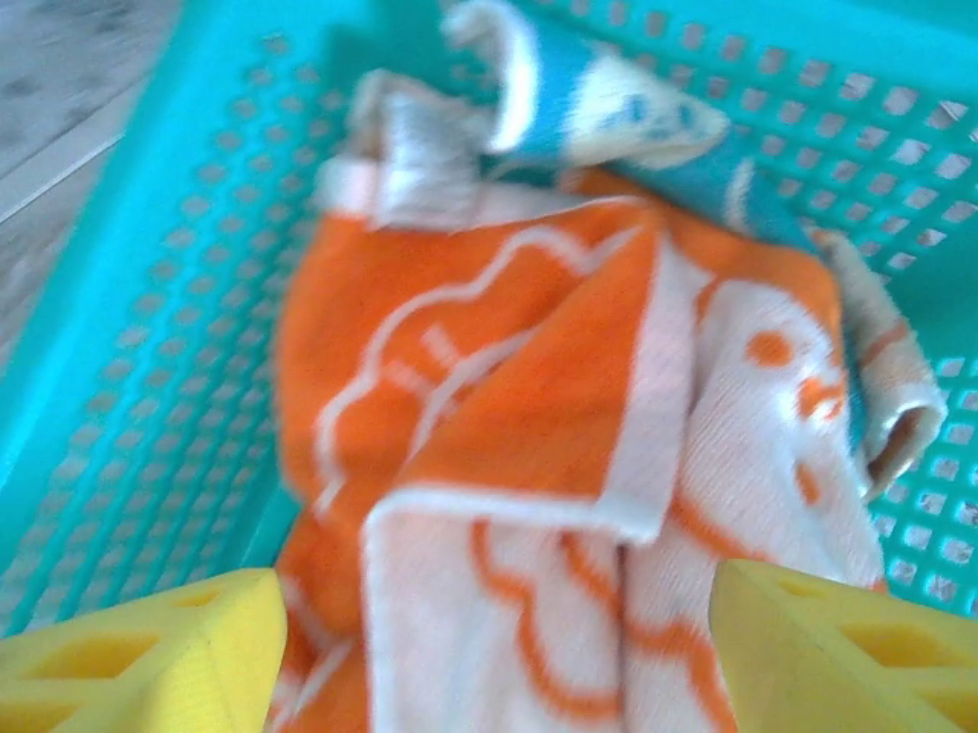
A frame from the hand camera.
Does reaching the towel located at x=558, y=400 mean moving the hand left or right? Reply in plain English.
From what I can see, right.
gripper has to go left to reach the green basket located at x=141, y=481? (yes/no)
yes
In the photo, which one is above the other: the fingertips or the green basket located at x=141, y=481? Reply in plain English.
The green basket located at x=141, y=481 appears above the fingertips in the photo.
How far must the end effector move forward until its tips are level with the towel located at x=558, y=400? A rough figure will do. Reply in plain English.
0.08 meters forward.
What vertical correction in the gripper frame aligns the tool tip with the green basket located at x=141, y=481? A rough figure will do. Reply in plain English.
Shift 0.05 meters down.
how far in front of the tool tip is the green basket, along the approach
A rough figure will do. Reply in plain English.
Close to 0.10 meters.
